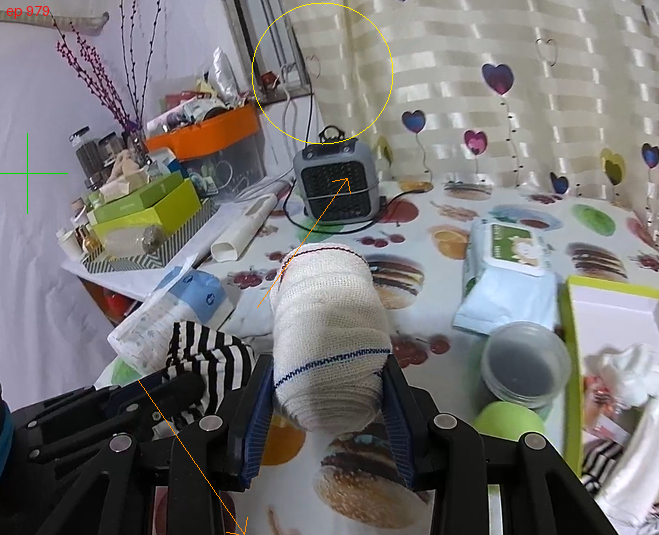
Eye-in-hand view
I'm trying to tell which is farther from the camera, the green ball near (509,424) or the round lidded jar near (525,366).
round lidded jar
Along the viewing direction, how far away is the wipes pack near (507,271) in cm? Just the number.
24.2
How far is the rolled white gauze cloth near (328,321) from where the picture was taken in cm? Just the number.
10.8
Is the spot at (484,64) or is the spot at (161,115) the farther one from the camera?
spot at (161,115)
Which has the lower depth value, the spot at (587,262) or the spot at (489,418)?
spot at (489,418)
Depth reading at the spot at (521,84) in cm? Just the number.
41.9
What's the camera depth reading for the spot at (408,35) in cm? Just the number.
43.5
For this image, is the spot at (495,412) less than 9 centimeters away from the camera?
no
